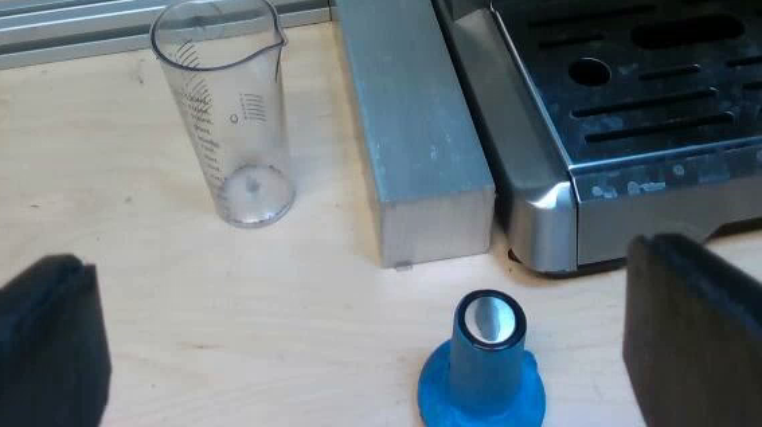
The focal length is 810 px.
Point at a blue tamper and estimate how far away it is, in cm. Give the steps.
Position in the image: (480, 380)
Edges: (429, 358), (534, 358)
Span in pixels = 534 - 429 = 105 px
Physical span: about 4.1 cm
Distance from the camera = focal length * physical span / span in pixels = 810 * 4.1 / 105 = 31.6 cm
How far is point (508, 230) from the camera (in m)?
0.358
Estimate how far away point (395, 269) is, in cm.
37.8
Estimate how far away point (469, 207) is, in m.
0.352
